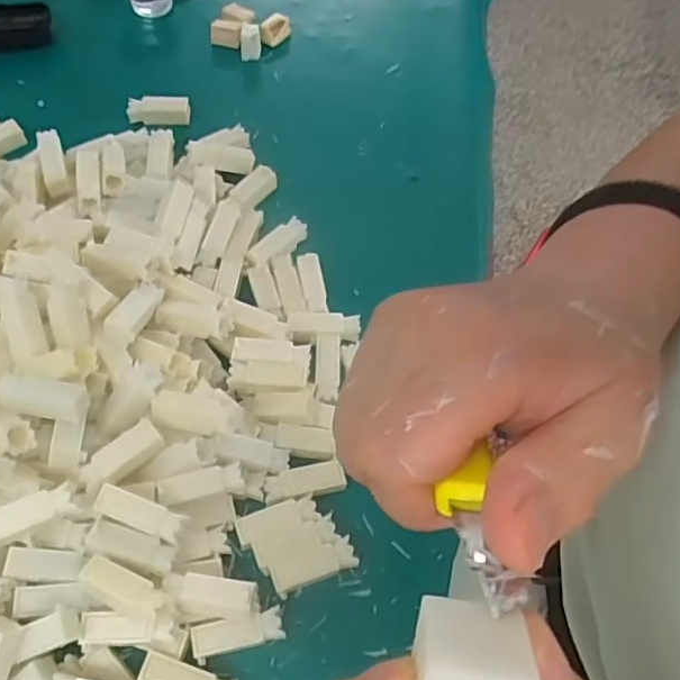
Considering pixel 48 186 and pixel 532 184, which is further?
pixel 532 184

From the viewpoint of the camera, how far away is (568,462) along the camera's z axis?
143 mm

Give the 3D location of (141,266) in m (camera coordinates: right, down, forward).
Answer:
(-0.160, -0.058, 0.500)

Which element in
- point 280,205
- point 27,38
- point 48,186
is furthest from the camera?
point 27,38

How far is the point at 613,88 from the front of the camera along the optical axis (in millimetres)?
1674

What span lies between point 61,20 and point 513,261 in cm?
106.9

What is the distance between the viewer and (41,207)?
526mm

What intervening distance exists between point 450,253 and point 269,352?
9.49 inches

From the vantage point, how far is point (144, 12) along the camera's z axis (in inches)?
29.04

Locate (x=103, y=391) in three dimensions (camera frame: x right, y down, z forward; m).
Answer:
(-0.176, 0.039, 0.457)

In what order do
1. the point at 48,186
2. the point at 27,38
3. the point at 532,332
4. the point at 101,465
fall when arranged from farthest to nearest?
the point at 27,38
the point at 48,186
the point at 101,465
the point at 532,332

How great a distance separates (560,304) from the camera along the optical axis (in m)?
0.17

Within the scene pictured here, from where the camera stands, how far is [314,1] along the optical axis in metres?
0.77

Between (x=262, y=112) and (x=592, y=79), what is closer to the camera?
(x=262, y=112)

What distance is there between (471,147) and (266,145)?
21.4 centimetres

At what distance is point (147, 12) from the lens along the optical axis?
29.02 inches

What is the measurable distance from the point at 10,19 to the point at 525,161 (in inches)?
49.14

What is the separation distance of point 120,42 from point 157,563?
0.59 metres

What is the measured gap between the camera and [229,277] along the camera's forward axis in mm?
560

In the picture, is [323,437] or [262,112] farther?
[262,112]

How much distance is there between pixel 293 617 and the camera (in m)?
0.43

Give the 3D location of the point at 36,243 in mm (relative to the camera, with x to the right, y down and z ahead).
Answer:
(-247, -78, 502)

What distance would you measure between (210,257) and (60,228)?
12.5 centimetres
